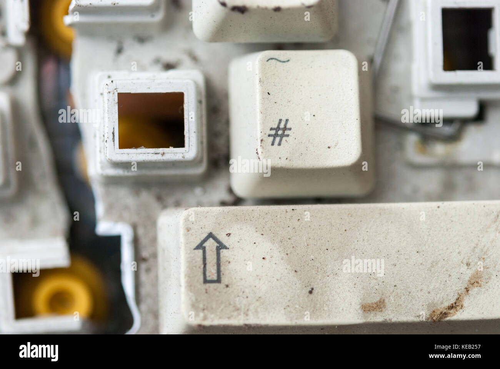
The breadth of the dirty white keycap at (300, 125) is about 1.8 cm.
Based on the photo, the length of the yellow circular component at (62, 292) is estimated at 1.3 cm.
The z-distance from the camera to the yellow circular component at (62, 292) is 10.6 cm.
